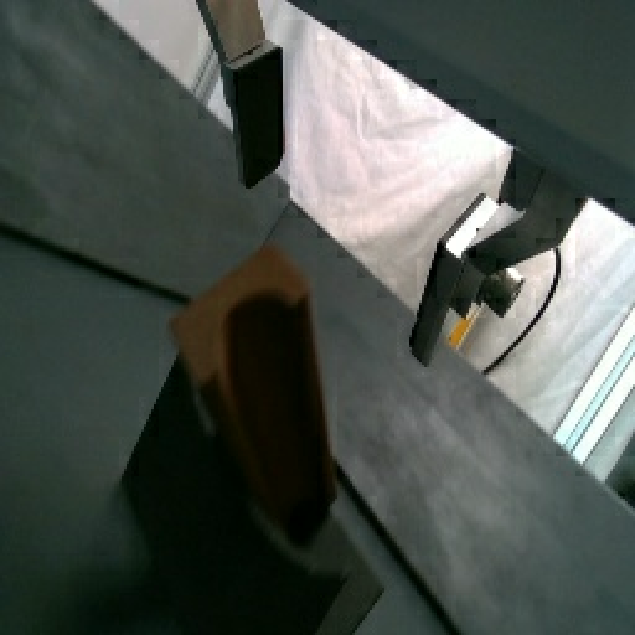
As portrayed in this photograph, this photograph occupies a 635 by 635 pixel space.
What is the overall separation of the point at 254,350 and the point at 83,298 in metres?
0.237

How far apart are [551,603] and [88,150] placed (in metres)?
0.519

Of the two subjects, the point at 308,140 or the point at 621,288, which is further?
the point at 308,140

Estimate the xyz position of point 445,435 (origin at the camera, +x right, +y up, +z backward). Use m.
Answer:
(0.144, -0.092, -0.413)

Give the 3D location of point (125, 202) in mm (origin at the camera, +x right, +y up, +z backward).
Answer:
(-192, 92, -400)

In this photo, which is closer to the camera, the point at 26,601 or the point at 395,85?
the point at 26,601

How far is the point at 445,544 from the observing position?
1.147 feet

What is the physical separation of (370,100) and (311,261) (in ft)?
1.026

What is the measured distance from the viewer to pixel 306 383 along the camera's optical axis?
174 millimetres

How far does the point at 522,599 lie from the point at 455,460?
0.104 meters

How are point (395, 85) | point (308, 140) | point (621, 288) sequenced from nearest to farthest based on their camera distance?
point (621, 288) < point (395, 85) < point (308, 140)

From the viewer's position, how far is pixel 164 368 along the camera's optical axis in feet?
1.082

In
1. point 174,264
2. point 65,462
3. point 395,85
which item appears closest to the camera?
point 65,462

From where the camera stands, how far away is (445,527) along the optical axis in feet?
1.178

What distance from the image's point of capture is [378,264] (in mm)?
632

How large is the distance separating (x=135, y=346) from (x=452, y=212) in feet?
1.532

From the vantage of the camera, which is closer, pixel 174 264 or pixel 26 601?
pixel 26 601

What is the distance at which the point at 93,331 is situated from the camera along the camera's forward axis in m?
0.299

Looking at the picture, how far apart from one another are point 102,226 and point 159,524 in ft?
0.875

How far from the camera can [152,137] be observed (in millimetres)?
437

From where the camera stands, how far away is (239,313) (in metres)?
0.146

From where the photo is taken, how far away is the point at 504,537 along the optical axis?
0.355 metres

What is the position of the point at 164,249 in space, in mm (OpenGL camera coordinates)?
(-164, 60, -438)
